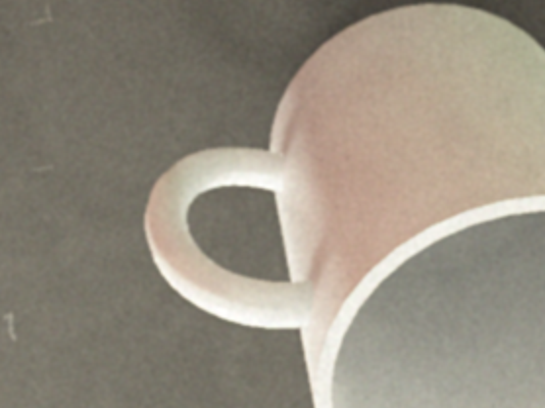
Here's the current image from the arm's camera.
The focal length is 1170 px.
1. What's the camera depth reading for the mug at 483,295? Answer in a sentence.
I'd say 14.0 in.
2. distance camera the spot at pixel 487,357
Answer in a sentence.
I'd estimate 13.0 in.
3. Estimate how far from the lens the spot at pixel 532,350 is. Tell me briefly.
Around 12.9 in.
4. depth of the spot at pixel 91,344
Tell me briefly.
Roughly 14.9 in.
